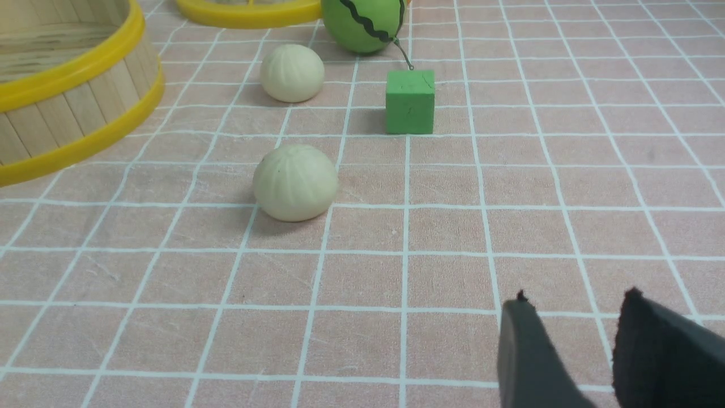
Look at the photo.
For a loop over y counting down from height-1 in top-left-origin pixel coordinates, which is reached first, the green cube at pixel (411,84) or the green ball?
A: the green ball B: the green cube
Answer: B
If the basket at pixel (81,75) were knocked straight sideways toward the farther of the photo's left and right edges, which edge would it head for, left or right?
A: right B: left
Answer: A
